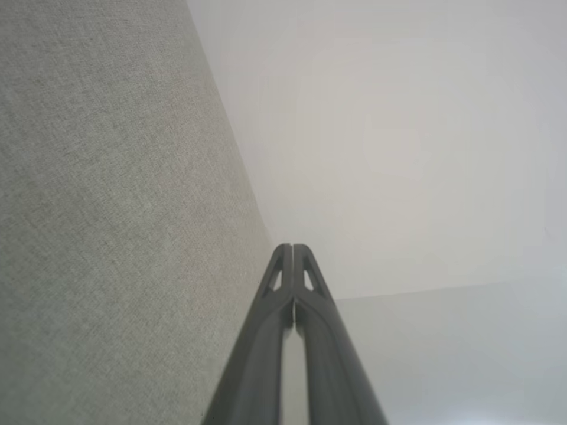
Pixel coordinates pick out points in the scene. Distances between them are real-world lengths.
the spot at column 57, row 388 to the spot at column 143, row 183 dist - 5.0 inches
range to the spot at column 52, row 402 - 5.4 inches
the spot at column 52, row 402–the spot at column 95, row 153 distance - 5.2 inches
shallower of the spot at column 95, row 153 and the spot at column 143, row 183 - the spot at column 95, row 153
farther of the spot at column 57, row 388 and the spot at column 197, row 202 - the spot at column 197, row 202
